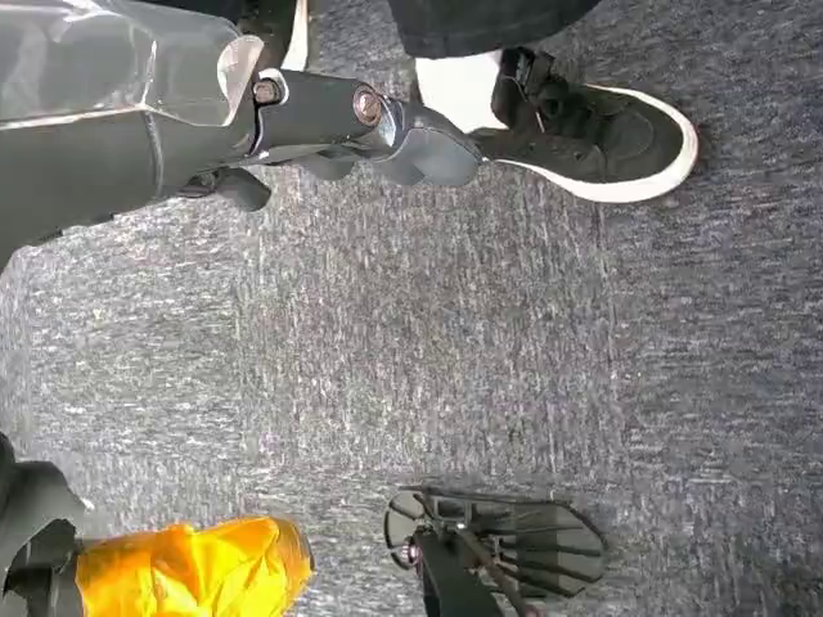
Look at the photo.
What distance is the black shoe at pixel 608,142 from the camera at? Measure in centimeters. Digits only.
49.1

From the image, estimate how long the black shoe at pixel 608,142 really is. Measure in centimeters. Digits only.
18.6

